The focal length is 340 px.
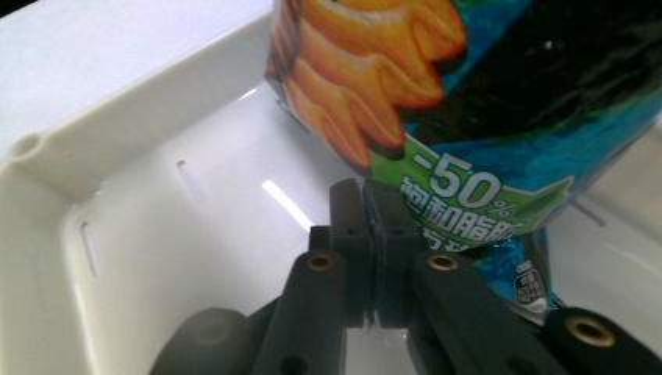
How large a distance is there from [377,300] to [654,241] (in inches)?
4.30

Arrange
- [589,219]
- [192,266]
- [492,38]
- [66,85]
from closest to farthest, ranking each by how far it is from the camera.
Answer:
1. [492,38]
2. [589,219]
3. [192,266]
4. [66,85]

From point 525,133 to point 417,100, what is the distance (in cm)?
2.4

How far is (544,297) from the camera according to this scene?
92 mm

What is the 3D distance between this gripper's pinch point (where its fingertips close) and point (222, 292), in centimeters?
6.9

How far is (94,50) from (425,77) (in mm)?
289

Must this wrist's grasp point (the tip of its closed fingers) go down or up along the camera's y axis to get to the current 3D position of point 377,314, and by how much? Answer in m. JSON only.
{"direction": "down", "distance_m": 0.023}

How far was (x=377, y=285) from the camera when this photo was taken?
77 mm

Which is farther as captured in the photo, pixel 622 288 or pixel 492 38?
pixel 622 288

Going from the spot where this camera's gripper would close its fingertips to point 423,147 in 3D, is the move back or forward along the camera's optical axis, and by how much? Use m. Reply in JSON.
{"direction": "back", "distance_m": 0.028}

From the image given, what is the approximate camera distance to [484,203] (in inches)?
3.29

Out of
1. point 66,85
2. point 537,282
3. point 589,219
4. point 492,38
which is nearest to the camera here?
point 492,38

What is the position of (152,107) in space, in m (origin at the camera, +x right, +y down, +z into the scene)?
(-0.092, -0.041, 0.174)

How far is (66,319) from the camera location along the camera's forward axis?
0.140 meters

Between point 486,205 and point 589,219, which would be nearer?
point 486,205

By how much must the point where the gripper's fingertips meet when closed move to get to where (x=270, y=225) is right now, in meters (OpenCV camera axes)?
(-0.035, 0.011, 0.037)

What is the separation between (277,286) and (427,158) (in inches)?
3.19

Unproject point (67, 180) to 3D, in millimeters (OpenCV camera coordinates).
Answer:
(-129, -3, 166)

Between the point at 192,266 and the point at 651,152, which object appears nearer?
the point at 651,152

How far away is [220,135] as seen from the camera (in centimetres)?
18.5

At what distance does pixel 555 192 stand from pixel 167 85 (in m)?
0.173

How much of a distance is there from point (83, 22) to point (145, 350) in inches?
11.82

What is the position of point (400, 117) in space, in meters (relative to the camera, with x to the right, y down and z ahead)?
(0.018, -0.017, 0.086)

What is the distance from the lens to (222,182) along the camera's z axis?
0.549 ft

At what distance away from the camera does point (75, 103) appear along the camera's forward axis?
0.227 m

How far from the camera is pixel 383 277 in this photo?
75mm

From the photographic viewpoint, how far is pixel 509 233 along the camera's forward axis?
0.300ft
